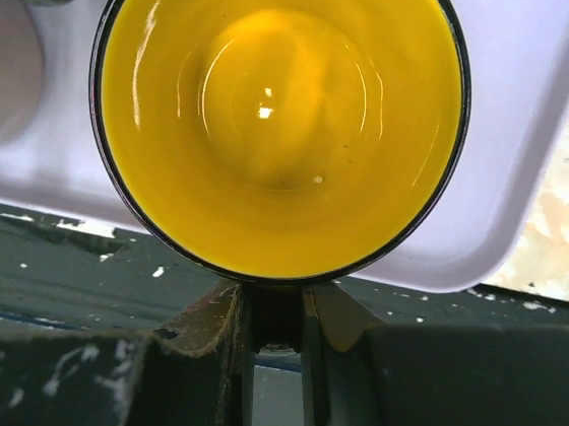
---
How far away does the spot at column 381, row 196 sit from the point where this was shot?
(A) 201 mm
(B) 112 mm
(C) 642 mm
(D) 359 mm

B

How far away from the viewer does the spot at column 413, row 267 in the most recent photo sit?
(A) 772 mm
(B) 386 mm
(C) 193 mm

C

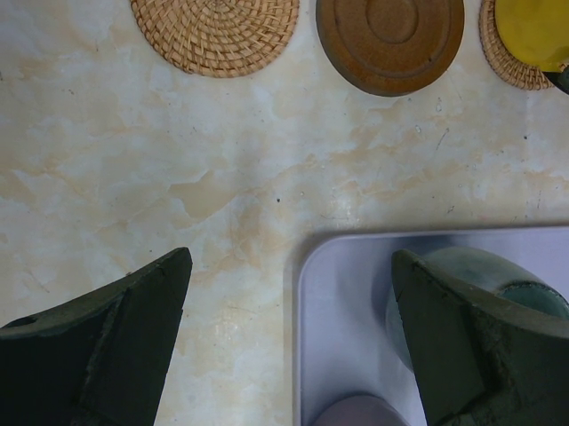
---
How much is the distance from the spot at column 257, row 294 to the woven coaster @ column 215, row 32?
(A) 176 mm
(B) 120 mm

A

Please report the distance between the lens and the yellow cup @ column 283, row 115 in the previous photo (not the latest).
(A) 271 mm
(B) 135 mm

B

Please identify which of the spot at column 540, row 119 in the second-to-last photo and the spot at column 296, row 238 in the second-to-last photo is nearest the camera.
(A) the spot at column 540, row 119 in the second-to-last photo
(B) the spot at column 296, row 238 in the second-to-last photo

B

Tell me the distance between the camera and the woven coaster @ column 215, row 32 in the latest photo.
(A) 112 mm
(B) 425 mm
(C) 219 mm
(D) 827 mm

C

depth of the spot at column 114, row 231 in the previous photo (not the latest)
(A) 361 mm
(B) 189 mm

B

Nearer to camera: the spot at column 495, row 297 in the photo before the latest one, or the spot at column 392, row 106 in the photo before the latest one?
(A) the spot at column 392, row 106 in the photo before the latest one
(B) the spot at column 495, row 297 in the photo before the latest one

A

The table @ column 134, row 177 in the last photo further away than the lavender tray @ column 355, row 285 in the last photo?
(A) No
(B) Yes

A

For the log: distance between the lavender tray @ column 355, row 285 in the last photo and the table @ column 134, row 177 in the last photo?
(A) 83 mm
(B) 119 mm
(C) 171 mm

C

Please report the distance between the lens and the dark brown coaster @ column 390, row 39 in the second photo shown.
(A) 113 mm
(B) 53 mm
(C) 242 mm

C

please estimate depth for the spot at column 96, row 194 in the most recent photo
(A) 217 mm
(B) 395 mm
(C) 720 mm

A

